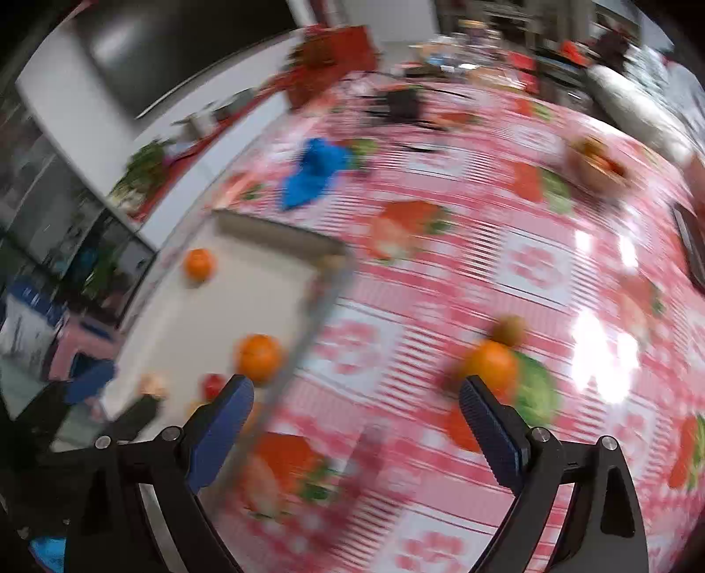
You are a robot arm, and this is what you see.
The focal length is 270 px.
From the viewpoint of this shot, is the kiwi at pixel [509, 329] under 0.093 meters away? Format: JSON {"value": false}
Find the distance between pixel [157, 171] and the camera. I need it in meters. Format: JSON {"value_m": 1.13}
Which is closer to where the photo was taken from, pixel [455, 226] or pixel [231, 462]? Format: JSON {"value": "pixel [231, 462]"}
